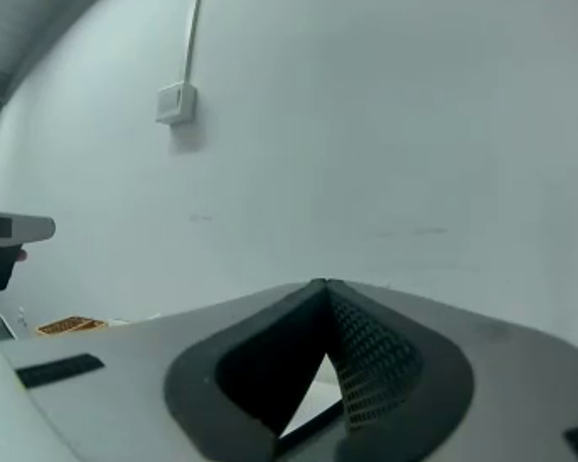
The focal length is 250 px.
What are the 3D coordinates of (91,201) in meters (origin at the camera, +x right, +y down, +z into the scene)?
(-0.676, -0.065, 0.782)

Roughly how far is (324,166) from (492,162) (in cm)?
28.9

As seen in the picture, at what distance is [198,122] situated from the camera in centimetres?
55.5

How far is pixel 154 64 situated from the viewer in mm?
627

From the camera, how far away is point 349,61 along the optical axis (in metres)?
0.396

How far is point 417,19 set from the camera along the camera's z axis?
1.082ft

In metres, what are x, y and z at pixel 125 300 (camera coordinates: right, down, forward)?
(-0.475, 0.221, 0.716)

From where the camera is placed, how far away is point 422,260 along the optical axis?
1.263ft

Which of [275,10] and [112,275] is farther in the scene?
[112,275]

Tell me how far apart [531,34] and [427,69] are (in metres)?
0.231

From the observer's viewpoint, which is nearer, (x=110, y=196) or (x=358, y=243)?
(x=358, y=243)

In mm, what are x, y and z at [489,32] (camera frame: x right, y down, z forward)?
(361, -339, 278)

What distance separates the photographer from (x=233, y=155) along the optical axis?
20.37 inches

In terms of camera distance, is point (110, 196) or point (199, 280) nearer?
point (199, 280)

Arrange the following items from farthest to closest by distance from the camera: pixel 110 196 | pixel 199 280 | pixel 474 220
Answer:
pixel 110 196
pixel 199 280
pixel 474 220

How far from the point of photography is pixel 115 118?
714 millimetres

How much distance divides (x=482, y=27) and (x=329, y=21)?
31.2 cm

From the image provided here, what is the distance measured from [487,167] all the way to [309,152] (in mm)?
312

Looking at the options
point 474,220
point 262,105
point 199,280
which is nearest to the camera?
point 474,220

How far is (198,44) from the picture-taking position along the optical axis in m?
0.550

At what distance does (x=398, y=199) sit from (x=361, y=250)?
10.6 centimetres

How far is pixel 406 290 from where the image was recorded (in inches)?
15.76

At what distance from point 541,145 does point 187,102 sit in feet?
2.385
